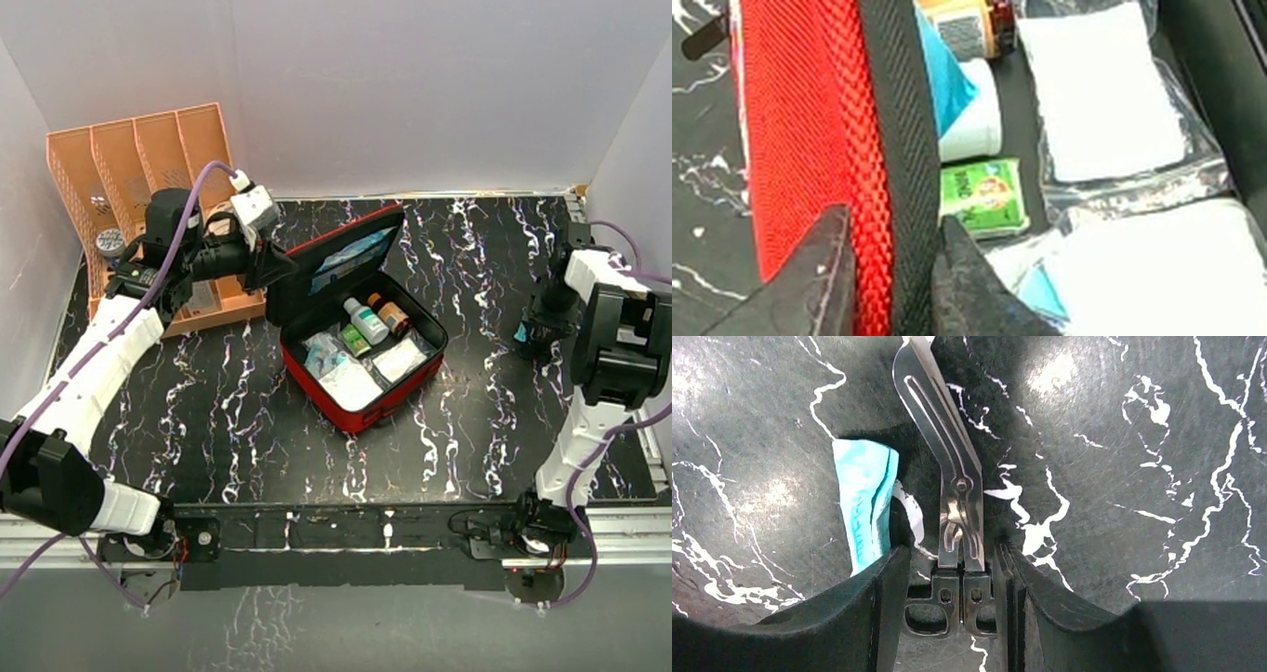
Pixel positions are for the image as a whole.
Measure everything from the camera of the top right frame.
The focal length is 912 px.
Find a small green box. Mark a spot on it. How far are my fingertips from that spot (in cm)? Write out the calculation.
Where the fingertips would meet: pixel (897, 237), depth ≈ 14.9 cm
Small green box: pixel (983, 188), depth ≈ 41.4 cm
Ahead = object depth - fingertip depth = 41.4 - 14.9 = 26.5 cm
Right of the fingertips ≈ 3.6 cm
Down from the fingertips ≈ 1.2 cm
Distance = √(ahead² + right² + down²) = √(26.5² + 3.6² + 1.2²) = 26.8 cm
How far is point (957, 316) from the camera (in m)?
0.099
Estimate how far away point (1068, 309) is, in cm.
38.3
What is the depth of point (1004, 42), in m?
0.445
